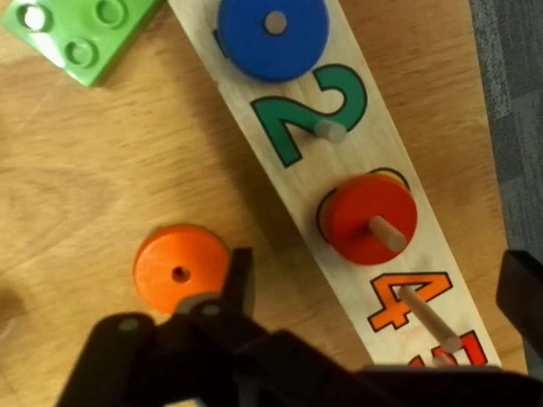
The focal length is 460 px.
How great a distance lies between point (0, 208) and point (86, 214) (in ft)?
0.10

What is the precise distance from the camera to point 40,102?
171mm

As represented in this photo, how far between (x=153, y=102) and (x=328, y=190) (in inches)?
2.96

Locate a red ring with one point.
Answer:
(356, 206)

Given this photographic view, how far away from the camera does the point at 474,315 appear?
0.685 feet

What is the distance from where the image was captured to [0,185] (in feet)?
0.58

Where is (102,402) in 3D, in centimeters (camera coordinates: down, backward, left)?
(3.7, -8.6, 3.1)

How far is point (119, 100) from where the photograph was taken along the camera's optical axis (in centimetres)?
17.4

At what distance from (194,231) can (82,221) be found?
1.72 inches

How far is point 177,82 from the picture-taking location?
17.5cm

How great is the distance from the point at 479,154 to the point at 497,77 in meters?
1.04

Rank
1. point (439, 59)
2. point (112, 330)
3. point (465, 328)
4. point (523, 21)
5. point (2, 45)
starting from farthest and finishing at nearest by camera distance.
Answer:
1. point (523, 21)
2. point (465, 328)
3. point (439, 59)
4. point (2, 45)
5. point (112, 330)

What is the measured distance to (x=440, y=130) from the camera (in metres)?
0.19

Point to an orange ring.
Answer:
(165, 252)

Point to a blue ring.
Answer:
[265, 45]

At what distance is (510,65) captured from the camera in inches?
42.87

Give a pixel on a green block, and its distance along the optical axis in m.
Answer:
(90,24), 0.150 m

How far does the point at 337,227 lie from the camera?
0.593 ft

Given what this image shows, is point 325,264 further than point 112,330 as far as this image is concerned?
Yes

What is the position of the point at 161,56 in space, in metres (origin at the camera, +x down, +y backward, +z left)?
(-0.055, -0.172, 0.041)

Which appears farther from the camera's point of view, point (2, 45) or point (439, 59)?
point (439, 59)
